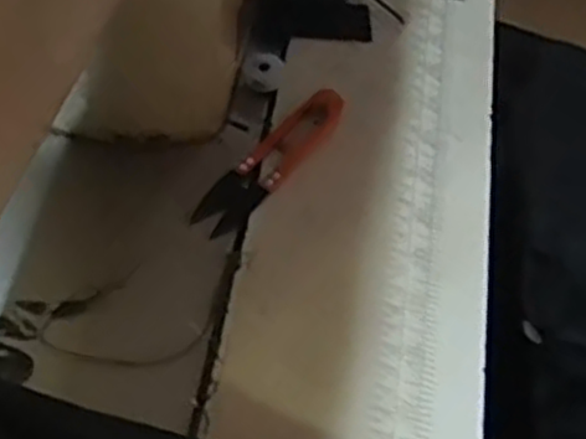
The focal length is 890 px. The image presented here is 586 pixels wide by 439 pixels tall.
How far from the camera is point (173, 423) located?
341 millimetres

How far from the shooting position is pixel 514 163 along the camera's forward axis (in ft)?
1.94

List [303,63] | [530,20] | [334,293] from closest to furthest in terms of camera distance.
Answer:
[334,293]
[303,63]
[530,20]

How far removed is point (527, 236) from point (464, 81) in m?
0.12

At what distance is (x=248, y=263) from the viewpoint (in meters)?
0.39

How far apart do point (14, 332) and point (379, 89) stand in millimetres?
227

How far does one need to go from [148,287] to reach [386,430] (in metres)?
0.11

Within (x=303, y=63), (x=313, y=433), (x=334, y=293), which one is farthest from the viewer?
(x=303, y=63)

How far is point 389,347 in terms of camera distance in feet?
1.23

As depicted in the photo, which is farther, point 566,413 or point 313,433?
point 566,413

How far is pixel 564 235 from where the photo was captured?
0.57 meters

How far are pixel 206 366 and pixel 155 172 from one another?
10.4 centimetres

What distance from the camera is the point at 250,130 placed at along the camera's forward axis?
44.0 centimetres

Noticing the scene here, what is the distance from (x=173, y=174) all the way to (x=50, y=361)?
11.2cm

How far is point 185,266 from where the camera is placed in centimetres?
38.3

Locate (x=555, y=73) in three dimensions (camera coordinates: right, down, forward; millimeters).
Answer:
(201, -112, 699)

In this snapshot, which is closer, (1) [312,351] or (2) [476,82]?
(1) [312,351]

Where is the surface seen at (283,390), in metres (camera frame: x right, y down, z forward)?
(-0.004, 0.068, 0.352)

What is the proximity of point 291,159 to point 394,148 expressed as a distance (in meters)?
0.06

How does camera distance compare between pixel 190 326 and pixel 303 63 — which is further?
pixel 303 63

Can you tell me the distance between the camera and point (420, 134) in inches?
17.81

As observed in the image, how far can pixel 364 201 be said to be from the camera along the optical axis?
0.42m

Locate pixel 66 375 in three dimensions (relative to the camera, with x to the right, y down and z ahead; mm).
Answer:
(-90, 62, 346)
